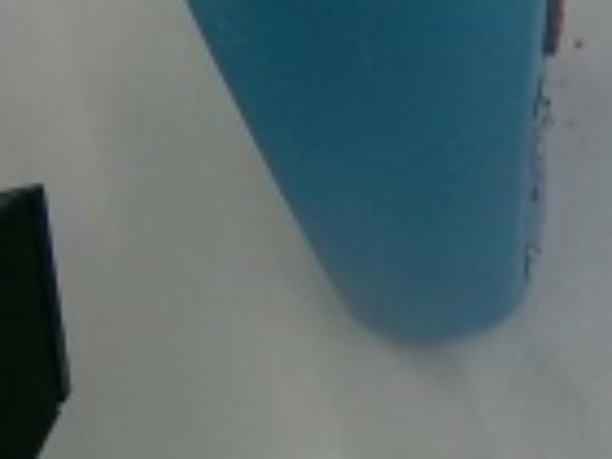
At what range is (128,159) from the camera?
0.239 m

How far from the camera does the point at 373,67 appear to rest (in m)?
0.098

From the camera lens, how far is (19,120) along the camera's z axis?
0.249 meters

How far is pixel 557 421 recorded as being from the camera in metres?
0.199

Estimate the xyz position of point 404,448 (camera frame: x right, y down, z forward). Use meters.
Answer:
(0.021, 0.046, 0.204)

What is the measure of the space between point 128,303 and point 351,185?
0.373ft

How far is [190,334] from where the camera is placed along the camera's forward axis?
221 millimetres

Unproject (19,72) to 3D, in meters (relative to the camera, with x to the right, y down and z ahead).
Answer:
(-0.074, -0.042, 0.254)

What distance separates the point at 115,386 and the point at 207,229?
0.135 feet

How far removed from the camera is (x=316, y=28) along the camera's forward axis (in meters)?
0.093

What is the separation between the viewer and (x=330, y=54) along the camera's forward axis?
96 millimetres

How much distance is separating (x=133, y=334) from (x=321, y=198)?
0.344 ft

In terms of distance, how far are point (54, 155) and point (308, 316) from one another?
3.09 inches

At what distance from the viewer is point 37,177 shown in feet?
0.795

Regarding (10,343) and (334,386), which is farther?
(334,386)

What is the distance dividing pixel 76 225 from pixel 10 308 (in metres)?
0.146

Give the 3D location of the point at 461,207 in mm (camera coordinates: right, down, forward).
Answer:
(22, -3, 135)

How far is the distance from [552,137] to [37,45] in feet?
0.449

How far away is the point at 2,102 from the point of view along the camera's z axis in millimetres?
252
